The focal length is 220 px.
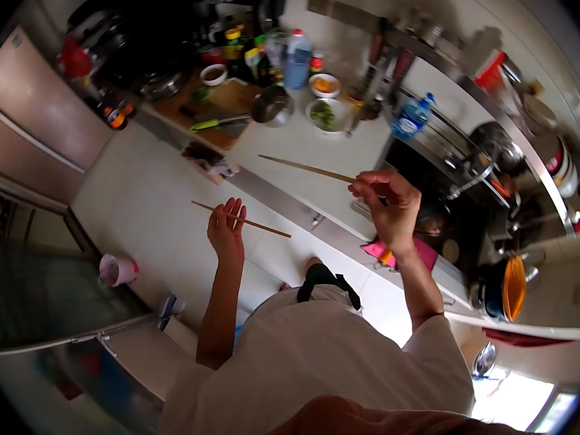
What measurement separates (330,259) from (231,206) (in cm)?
111.9

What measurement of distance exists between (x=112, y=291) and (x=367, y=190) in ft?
6.09

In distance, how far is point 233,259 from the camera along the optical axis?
1.424 feet

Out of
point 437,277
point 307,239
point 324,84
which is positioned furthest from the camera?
point 307,239

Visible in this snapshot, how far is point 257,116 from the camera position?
78.1 cm

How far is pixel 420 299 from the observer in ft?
1.11

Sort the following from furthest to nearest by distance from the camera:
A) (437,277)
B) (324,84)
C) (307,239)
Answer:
(307,239) → (324,84) → (437,277)

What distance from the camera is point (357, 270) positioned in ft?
4.88

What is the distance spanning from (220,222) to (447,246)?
41.23 inches

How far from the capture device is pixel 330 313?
393 millimetres

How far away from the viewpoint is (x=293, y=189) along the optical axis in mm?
778

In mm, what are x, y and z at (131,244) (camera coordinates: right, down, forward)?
(-1291, 228, 1475)

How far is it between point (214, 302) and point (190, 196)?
1805mm

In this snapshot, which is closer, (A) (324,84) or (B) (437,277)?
(B) (437,277)

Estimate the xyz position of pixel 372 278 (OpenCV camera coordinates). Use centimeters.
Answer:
(57.9, 43.0, 146.1)

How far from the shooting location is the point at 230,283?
42.1 cm

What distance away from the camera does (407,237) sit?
0.28 metres

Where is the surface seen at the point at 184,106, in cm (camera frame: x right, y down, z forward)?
(-45.3, -47.0, 78.6)

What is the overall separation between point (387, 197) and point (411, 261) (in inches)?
4.19

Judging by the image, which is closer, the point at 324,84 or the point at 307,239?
the point at 324,84

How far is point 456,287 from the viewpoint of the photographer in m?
0.71

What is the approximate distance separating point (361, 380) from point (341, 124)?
0.82m
